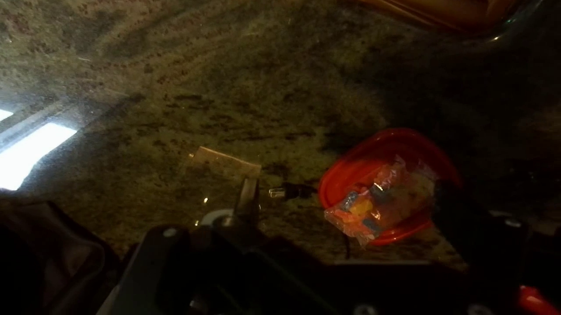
> Which side of the plastic pack seen at x=392, y=193 would you tap to send it away from the middle of the picture, left or right?
Left
> Reading the photo row by row from the top, which of the lid seen at x=400, y=141 or the plastic pack seen at x=392, y=193 would you reach first?
The lid
